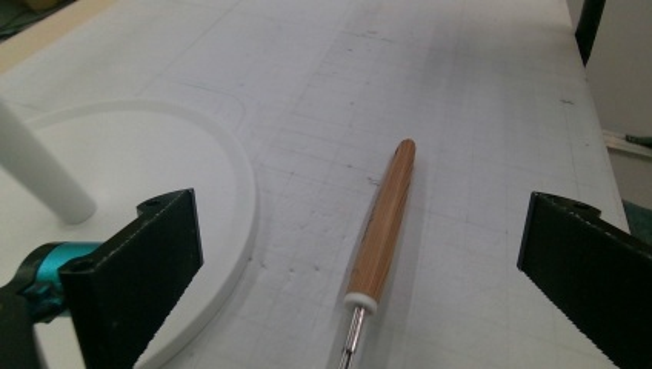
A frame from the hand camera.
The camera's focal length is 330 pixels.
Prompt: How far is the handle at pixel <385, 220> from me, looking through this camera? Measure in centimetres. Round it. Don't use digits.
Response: eighteen centimetres

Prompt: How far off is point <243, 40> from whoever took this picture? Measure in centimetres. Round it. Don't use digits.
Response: thirty-four centimetres

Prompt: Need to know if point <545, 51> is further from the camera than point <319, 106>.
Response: yes

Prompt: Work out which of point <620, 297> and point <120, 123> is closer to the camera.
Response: point <620, 297>

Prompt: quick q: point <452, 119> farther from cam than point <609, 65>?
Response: no

